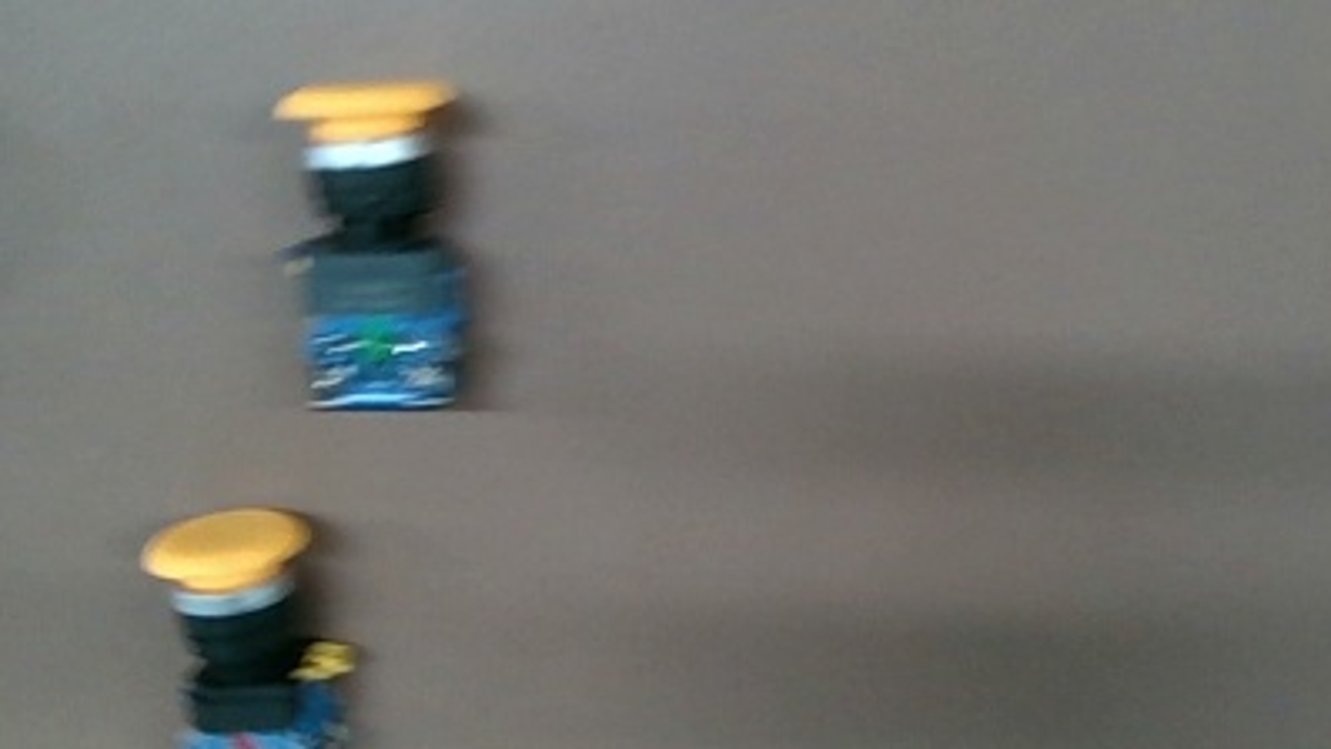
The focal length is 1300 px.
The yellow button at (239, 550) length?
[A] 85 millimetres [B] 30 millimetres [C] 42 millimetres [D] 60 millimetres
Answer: C
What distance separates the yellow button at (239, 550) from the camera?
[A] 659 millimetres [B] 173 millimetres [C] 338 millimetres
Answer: C
